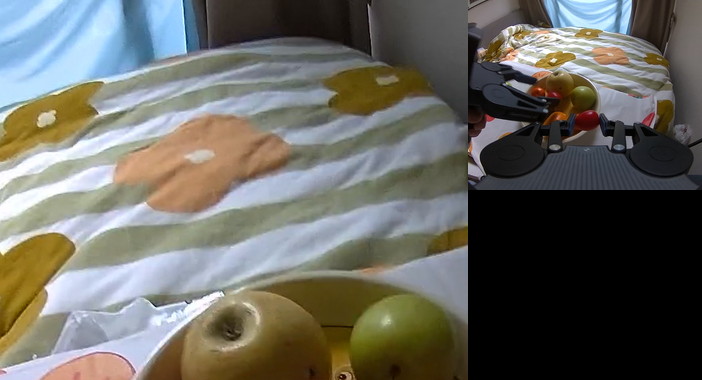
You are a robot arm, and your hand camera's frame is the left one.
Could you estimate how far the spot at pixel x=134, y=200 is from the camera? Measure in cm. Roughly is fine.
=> 72
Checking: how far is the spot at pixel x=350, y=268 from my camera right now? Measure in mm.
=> 538
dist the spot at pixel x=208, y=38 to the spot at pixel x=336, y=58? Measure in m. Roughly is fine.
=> 0.43
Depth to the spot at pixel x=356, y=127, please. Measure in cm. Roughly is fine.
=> 81
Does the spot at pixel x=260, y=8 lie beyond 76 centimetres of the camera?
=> yes
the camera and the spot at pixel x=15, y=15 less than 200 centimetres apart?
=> yes
